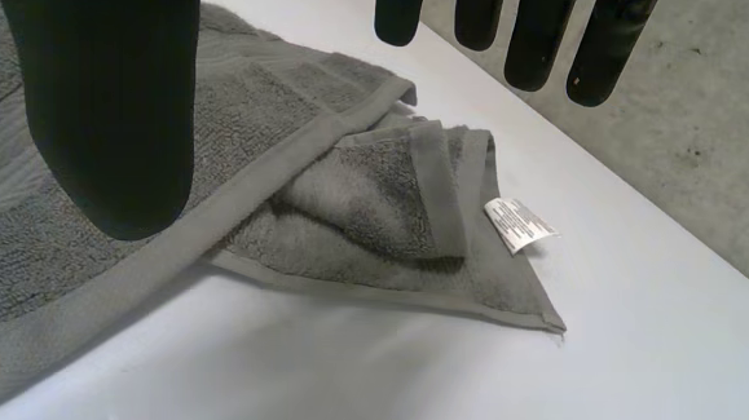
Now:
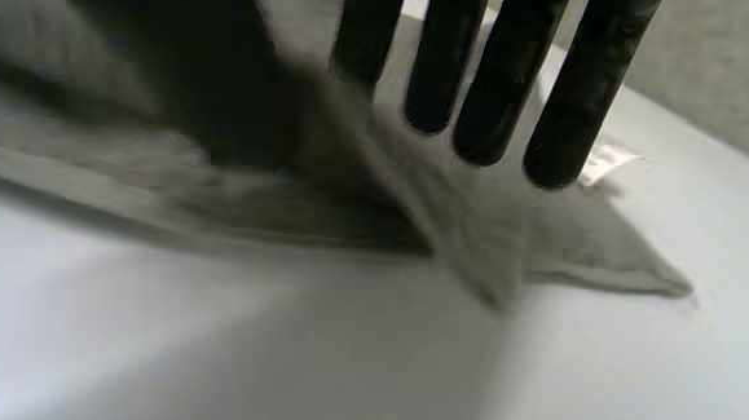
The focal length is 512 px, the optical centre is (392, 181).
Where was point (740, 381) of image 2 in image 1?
[574, 381]
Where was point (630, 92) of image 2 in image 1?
[578, 149]
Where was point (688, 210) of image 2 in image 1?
[587, 261]
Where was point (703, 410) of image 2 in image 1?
[542, 393]
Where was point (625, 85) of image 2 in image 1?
[575, 142]
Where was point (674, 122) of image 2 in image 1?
[607, 179]
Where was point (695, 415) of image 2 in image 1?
[536, 396]
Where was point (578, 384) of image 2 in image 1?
[469, 372]
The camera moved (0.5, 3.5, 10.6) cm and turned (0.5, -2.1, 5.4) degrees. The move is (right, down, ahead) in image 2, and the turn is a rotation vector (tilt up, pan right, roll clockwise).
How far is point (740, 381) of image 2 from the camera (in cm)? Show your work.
Match in image 1: (574, 381)
Lens distortion: small
With the camera's turn undone = (574, 381) rotated by (-0.5, 2.1, -5.4) degrees = (615, 370)
Parallax in x = 615 - 740 = -125 px
Pixels from centre = 615 - 392 = 223 px
Depth = (focal length * move right - pixels from centre * move ahead) / parallax = (512 * 0.5 - 223 * 10.6) / (-125) = (256 - 2363.8) / (-125) = -2107.8 / (-125) = 16.9 cm
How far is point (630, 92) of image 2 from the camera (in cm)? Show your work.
Match in image 1: (578, 149)
Lens distortion: small
With the camera's turn undone = (578, 149) rotated by (-0.5, 2.1, -5.4) degrees = (596, 135)
Parallax in y = 135 - 92 = 43 px
Pixels from centre = 135 - 181 = -46 px
Depth = (focal length * move down - pixels from centre * move ahead) / parallax = (512 * 3.5 - (-46) * 10.6) / 43 = (1792 - (-487.6)) / 43 = 2279.6 / 43 = 53.0 cm
